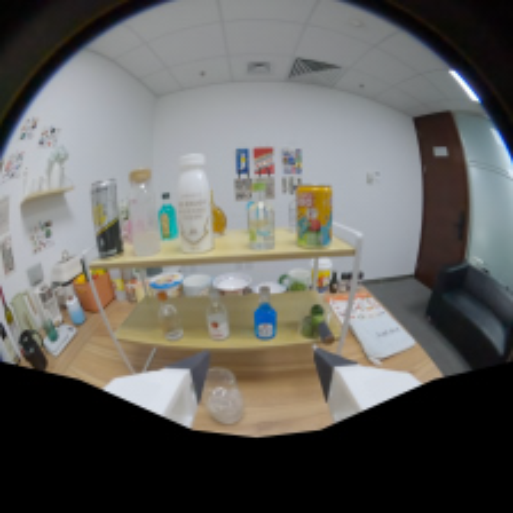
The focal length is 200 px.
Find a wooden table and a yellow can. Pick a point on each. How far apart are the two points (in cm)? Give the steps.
Wooden table: pixel (287, 401), depth ≈ 34.8 cm
Yellow can: pixel (312, 216), depth ≈ 26.7 cm
Difference across the image ≈ 37.1 cm
Depth difference = 34.8 - 26.7 = 8.1 cm
Straight-line distance = √(difference across the image² + depth difference²) = √(37.1² + 8.1²) = 38.0 cm
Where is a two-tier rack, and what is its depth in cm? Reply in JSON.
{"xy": [230, 250], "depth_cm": 29.7}
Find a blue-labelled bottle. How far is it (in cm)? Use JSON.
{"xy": [264, 317], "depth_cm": 33.1}
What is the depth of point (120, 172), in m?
1.266
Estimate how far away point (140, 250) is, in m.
0.288
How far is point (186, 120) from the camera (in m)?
1.702
